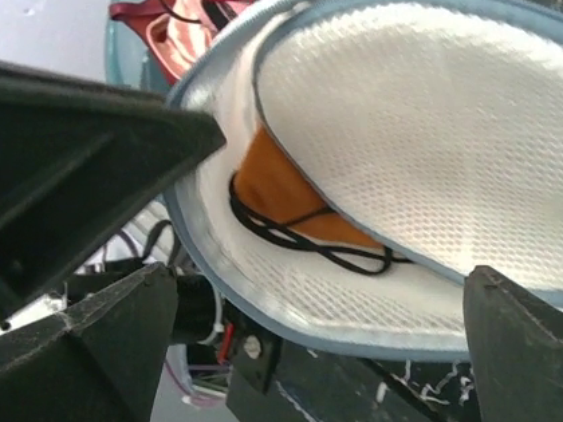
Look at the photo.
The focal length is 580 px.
**Which is closer: pixel 515,71, pixel 402,261?**
pixel 515,71

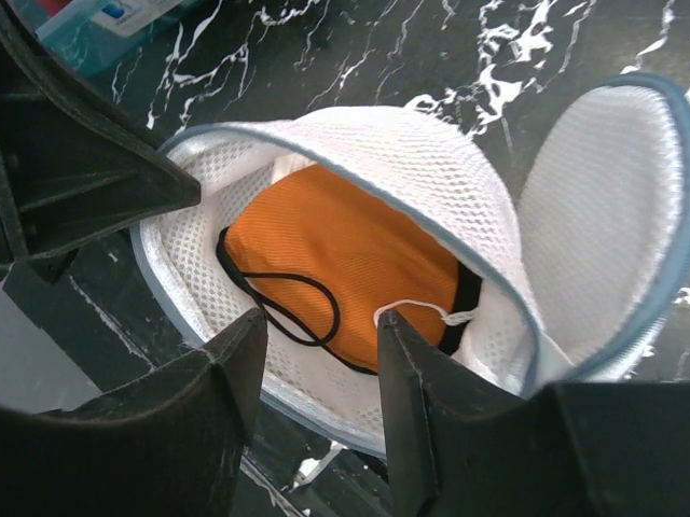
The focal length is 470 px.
**Which is closer: pixel 301,431, pixel 162,261?**
pixel 162,261

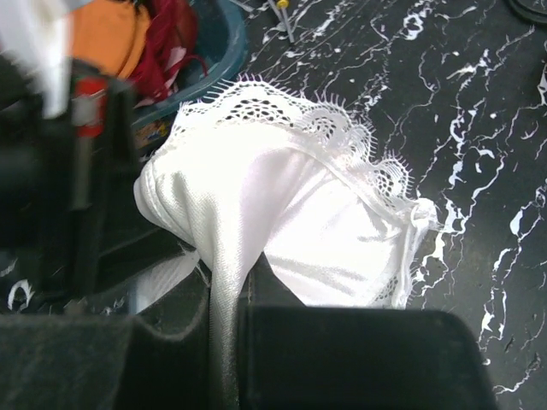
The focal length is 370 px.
**Which is closer: pixel 289,294, pixel 522,308?**
pixel 289,294

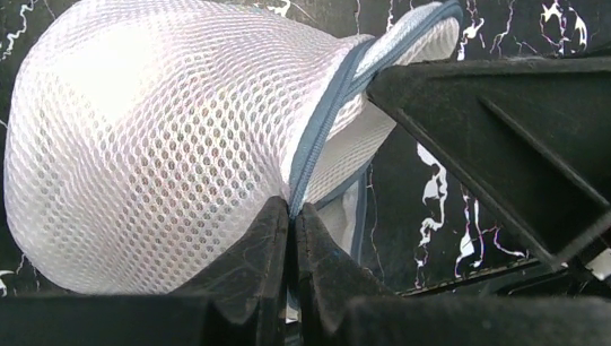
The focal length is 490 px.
**Which is closer: pixel 90,175, pixel 544,254?**
pixel 544,254

